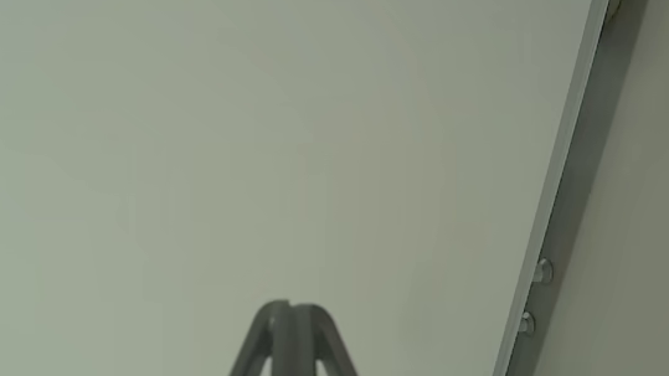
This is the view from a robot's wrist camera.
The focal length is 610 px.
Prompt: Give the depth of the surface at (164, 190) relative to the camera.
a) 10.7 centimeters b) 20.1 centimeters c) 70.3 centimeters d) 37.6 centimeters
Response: c)

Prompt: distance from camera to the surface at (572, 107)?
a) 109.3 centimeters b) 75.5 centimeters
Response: b)

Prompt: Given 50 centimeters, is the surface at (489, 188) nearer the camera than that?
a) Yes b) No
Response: b)

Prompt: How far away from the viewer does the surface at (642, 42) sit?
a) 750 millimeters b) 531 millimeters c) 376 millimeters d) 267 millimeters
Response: a)

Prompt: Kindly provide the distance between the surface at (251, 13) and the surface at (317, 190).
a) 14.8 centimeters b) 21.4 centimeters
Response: b)

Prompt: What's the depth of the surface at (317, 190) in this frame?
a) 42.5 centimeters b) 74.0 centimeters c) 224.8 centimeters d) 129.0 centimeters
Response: b)

